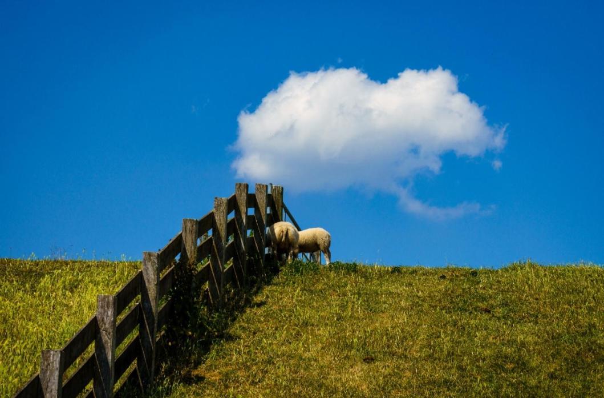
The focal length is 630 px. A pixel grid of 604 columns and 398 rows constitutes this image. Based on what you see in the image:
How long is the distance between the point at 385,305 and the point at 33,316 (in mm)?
8606

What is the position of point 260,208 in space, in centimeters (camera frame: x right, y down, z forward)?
(-115, 27, 1744)

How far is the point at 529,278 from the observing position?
17.0 m

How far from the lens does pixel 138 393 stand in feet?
36.1

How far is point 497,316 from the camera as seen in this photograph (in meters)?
14.6

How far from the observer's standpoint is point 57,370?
8656mm

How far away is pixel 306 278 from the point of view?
54.6 feet

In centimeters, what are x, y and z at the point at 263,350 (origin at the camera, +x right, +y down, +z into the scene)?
(-76, 301, 1255)

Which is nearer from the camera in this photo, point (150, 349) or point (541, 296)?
point (150, 349)

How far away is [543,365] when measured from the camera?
39.7ft

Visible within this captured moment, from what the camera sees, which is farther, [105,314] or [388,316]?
[388,316]

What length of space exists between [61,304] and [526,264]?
42.0 feet

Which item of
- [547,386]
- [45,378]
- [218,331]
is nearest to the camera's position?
[45,378]

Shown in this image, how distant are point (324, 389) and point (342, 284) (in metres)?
5.46

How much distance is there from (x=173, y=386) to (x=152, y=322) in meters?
1.18

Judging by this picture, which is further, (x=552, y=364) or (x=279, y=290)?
(x=279, y=290)

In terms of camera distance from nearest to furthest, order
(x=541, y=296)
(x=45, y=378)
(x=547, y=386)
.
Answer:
(x=45, y=378), (x=547, y=386), (x=541, y=296)

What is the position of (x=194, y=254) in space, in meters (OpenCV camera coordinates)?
(-2.18, 1.12, 12.80)

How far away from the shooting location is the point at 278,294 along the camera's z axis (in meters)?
15.6

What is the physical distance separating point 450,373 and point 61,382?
22.0ft

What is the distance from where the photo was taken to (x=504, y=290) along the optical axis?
1614cm

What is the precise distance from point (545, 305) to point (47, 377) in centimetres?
1145

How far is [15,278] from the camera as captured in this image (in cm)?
1842
